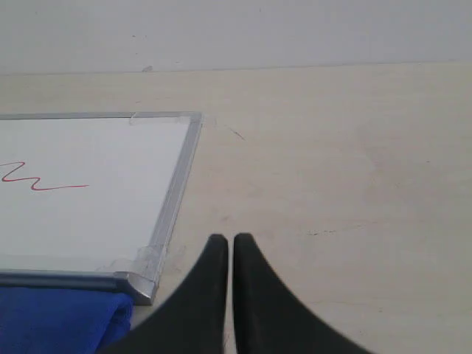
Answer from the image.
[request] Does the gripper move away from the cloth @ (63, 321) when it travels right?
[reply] Yes
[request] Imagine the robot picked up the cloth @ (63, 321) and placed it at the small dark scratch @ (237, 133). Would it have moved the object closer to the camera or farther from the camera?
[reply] farther
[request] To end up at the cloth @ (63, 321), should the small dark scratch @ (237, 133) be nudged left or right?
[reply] left
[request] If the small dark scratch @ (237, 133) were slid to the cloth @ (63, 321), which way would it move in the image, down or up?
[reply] down
